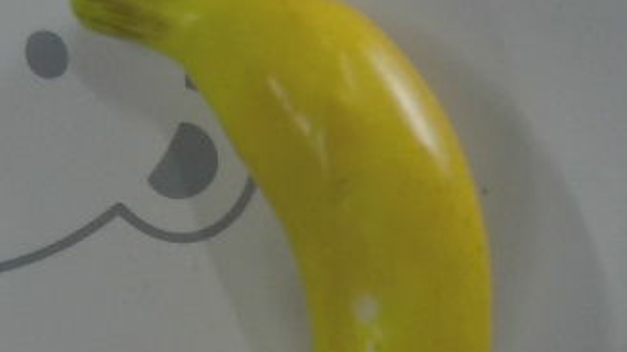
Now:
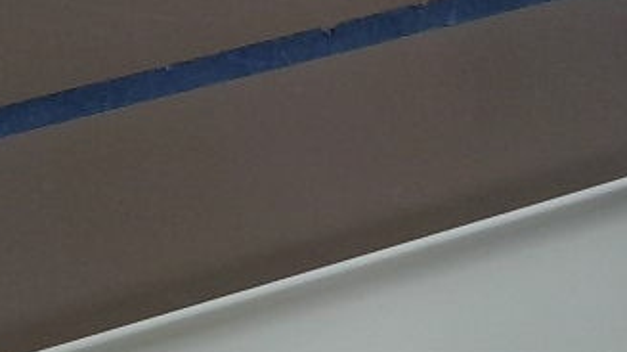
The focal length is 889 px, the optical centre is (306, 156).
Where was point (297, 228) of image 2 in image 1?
out of view
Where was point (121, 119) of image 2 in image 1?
out of view
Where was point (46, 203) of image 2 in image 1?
out of view
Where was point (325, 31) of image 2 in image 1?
out of view
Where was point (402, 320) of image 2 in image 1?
out of view
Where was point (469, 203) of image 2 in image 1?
out of view
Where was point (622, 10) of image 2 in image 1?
out of view
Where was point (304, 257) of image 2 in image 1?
out of view
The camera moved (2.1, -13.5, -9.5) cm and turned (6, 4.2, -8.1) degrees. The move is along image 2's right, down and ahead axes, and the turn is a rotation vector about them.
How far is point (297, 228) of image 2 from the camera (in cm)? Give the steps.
Same point in image 1: out of view, so can't triangulate
Estimated depth ~ 29.2 cm
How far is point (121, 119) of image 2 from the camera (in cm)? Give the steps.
Same point in image 1: out of view, so can't triangulate
Estimated depth ~ 29.2 cm
